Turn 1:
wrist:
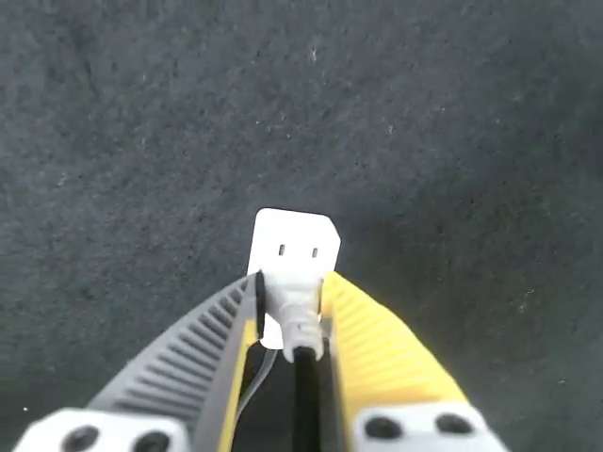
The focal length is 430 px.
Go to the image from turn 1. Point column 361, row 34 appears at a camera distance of 147 millimeters.
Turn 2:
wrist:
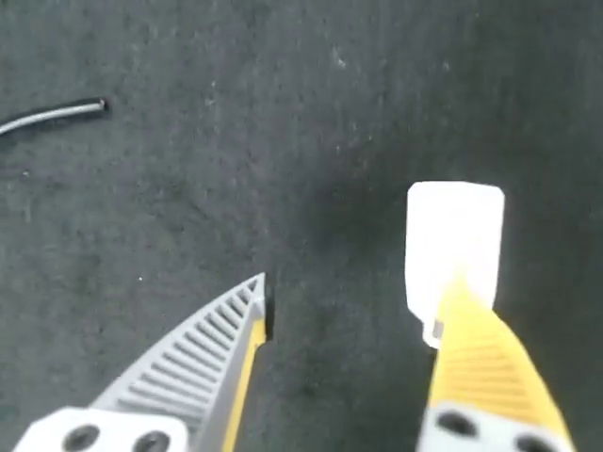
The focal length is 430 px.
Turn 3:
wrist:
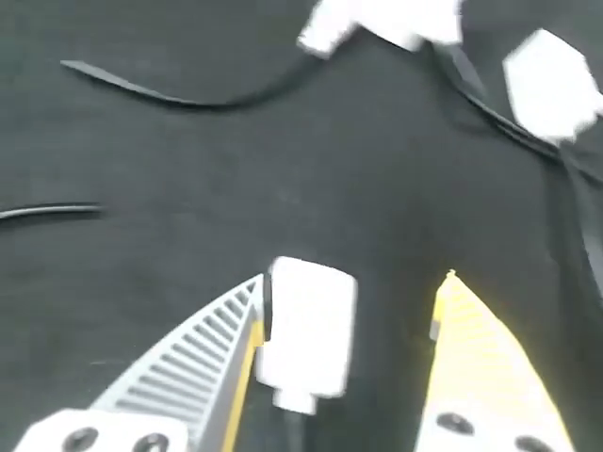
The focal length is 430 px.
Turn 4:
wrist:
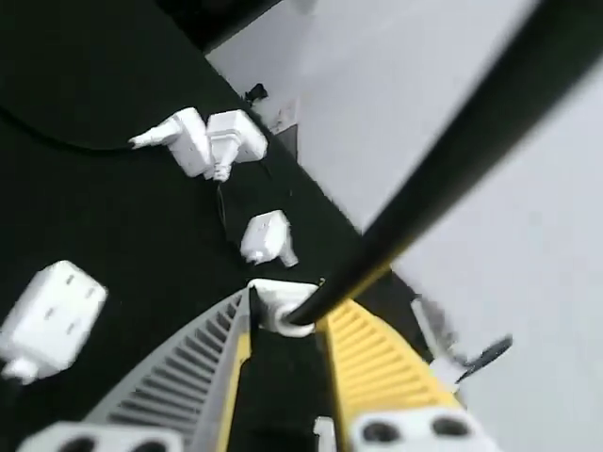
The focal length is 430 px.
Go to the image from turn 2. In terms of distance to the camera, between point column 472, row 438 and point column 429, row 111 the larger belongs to point column 429, row 111.
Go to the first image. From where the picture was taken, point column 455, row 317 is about 195 millimeters away.
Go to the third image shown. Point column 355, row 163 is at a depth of 220 millimeters.
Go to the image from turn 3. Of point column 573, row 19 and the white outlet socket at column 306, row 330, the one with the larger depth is point column 573, row 19.
